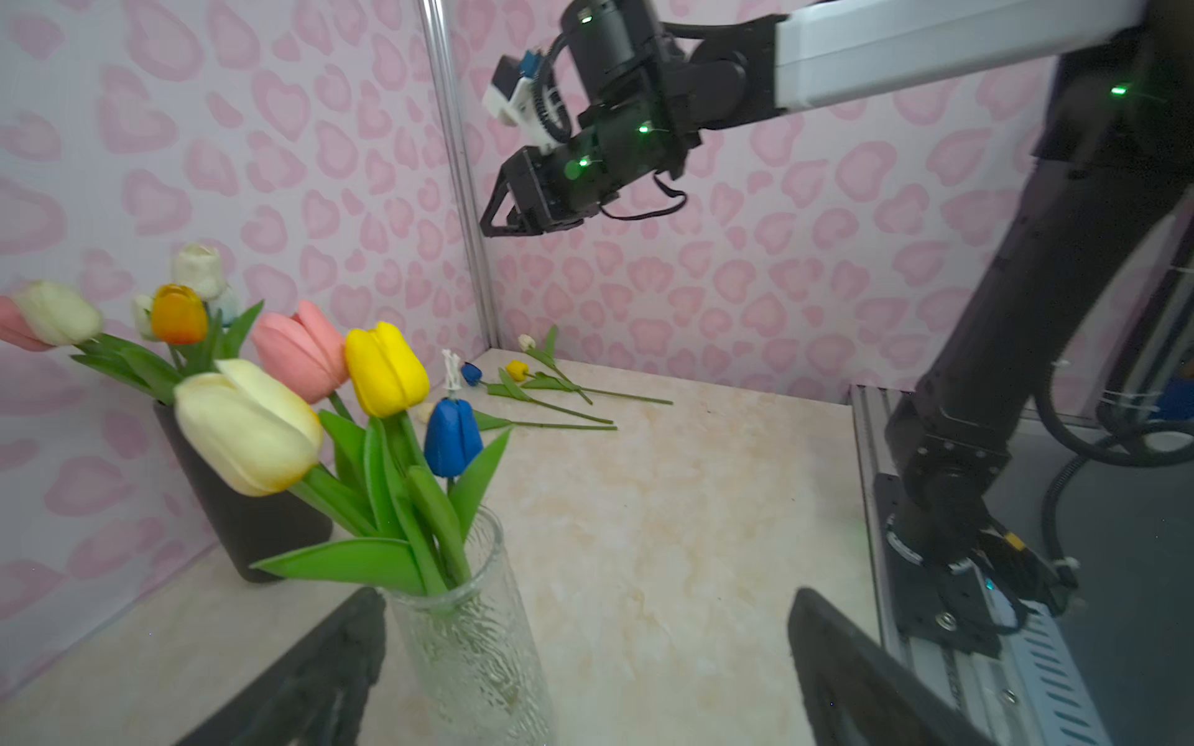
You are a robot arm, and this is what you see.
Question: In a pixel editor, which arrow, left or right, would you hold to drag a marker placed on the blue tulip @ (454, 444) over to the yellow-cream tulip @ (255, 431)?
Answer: Left

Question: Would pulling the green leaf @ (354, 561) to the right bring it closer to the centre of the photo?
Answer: Yes

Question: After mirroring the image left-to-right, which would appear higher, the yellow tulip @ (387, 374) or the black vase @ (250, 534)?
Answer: The yellow tulip

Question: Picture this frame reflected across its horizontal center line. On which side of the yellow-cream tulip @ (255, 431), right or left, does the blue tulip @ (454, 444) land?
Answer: Right

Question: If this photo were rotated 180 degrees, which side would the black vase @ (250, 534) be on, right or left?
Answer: Right

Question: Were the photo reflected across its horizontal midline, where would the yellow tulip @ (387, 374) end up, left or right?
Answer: Left

